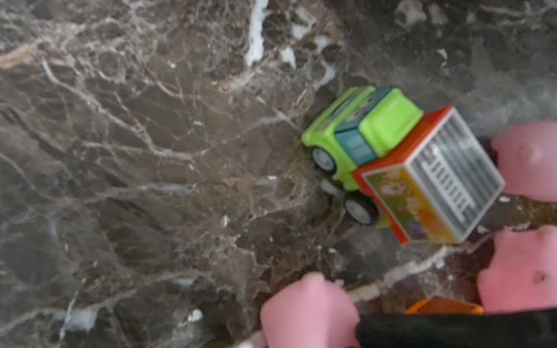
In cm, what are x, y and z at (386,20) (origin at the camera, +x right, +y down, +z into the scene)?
(4.3, -5.9, 15.6)

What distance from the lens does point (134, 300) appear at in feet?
0.33

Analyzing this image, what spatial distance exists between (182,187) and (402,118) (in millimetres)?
71

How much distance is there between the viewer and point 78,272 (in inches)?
3.70

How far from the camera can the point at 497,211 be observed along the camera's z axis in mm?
173

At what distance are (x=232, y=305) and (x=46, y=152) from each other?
0.07 m

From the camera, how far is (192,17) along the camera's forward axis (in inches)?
4.68

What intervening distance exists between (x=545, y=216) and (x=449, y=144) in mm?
112

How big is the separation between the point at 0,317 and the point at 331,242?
10.9 cm

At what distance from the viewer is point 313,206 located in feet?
0.43

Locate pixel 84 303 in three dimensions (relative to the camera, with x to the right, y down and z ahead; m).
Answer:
(-0.058, 0.036, 0.094)

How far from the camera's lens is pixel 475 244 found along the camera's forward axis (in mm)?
165

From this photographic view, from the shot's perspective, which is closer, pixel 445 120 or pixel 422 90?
pixel 445 120

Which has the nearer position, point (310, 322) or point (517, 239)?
point (310, 322)

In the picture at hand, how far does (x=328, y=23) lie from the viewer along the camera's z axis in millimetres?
143

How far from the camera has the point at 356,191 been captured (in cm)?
13.1

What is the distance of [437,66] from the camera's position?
16.6 centimetres

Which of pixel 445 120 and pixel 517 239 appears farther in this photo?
pixel 517 239

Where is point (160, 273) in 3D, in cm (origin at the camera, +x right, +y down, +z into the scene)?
(-3.8, 3.0, 10.4)

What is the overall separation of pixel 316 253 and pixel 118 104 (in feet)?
0.28

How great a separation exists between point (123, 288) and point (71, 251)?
1.9cm
